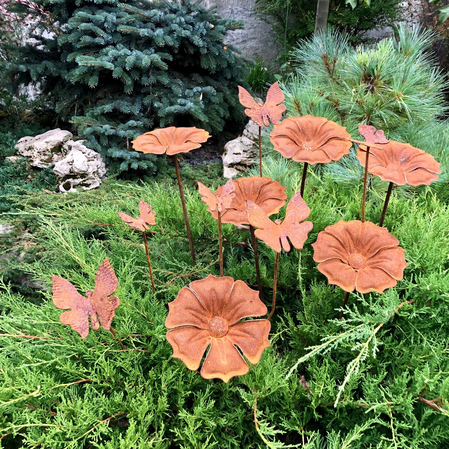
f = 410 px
Query: What depth would a depth sensor at the camera report for the butterfly wing seen at (103, 295), in centimeters? Roughly is fine. Just the number.
Result: 53
Query: the camera and the rusty metal flower stake seen at (172, 148) less than 28 cm apart? (yes/no)
Result: no
Query: Is it the point at (429, 247) or the point at (96, 315) that's closer to the camera?
Result: point at (96, 315)
Query: quick q: the flower petal seen at (223, 361) under 90 cm from the cam? (yes/no)
Result: yes
